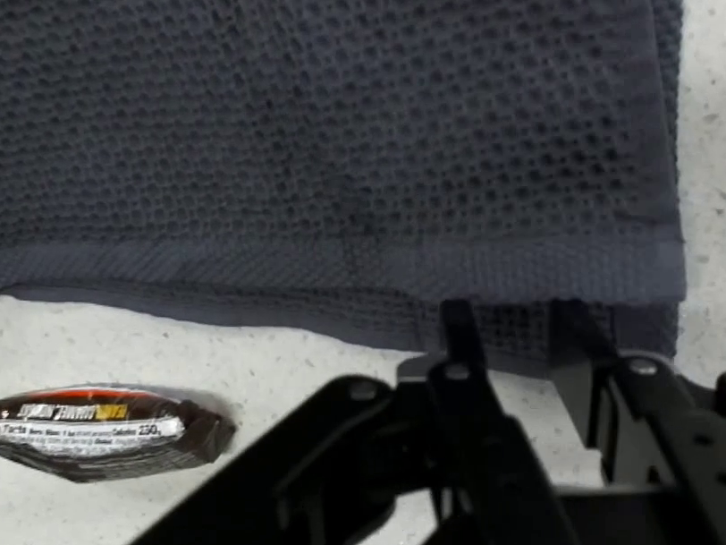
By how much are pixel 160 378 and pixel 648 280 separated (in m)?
0.191

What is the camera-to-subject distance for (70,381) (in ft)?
0.950

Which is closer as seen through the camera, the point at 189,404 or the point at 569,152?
the point at 569,152

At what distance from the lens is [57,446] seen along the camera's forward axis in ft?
0.883

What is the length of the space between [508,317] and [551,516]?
10.9cm

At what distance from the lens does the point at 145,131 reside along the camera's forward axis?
0.204 m

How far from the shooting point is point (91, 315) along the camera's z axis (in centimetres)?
26.4

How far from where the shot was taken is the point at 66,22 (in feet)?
0.625

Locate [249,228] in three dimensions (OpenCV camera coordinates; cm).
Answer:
(-3.6, -1.4, 20.7)

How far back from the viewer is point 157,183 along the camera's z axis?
21.0cm

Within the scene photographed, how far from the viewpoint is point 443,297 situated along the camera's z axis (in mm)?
186

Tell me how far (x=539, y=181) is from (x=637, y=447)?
0.265 ft

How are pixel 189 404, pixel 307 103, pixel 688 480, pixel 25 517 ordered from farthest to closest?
pixel 25 517
pixel 189 404
pixel 307 103
pixel 688 480

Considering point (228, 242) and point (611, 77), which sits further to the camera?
point (228, 242)

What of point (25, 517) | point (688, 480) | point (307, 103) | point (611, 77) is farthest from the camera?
point (25, 517)

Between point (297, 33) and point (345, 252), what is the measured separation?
0.063 metres

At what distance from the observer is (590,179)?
162 millimetres

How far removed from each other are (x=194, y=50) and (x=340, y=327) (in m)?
0.095

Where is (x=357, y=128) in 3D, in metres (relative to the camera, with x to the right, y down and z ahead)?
(-0.001, -0.039, 0.176)

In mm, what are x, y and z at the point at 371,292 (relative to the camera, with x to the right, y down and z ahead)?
(3, 6, 203)

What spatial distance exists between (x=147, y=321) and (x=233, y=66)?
115mm

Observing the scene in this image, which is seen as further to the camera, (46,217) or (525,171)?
(46,217)

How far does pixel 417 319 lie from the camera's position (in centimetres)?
19.8
